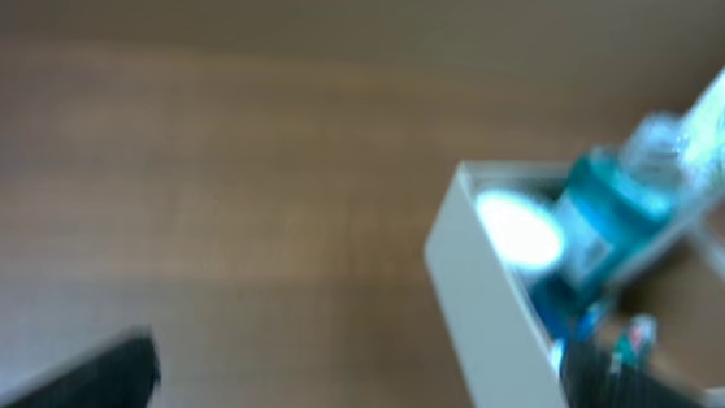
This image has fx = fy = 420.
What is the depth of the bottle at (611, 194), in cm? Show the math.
Real span ≈ 7.5 cm
Endpoints: (577, 162), (654, 236)
Span in the image = √((654 - 577)² + (236 - 162)²) = 107 px
Depth = focal length × real span / span in the image = 420 × 7.5 / 107 = 29.4 cm
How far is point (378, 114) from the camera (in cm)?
55.2
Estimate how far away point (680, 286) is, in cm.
33.9
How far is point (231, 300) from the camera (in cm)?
33.0
